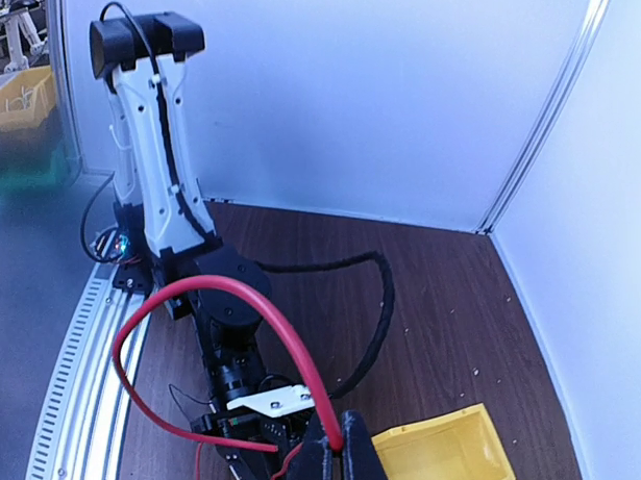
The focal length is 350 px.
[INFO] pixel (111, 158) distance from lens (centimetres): 67.6
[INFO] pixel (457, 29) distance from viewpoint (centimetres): 52.4
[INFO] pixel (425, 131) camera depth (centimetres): 67.5
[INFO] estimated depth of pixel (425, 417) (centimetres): 45.8
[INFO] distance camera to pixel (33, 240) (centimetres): 52.7
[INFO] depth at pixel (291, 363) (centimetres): 48.7
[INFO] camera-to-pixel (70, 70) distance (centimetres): 52.1
